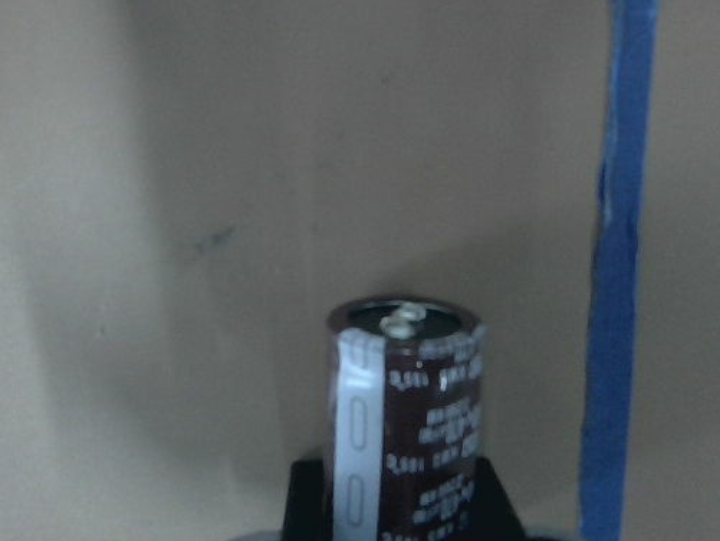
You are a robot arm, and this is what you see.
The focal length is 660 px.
pixel (279, 65) distance from lens = 12.7 cm
viewer distance to pixel (664, 301) = 14.8 cm
pixel (71, 42)-pixel (668, 323) closer to camera = pixel (71, 42)
pixel (581, 242) camera distance = 14.2 cm
estimated depth of pixel (388, 423) = 12.4 cm
lens-to-pixel (681, 233) distance = 14.4 cm
